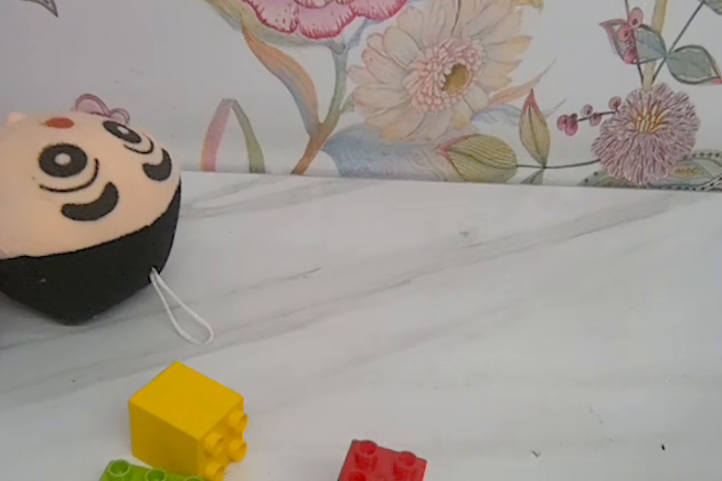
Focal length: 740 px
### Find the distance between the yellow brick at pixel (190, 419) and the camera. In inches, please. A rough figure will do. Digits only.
12

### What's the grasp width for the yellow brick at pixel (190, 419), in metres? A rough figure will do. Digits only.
0.05

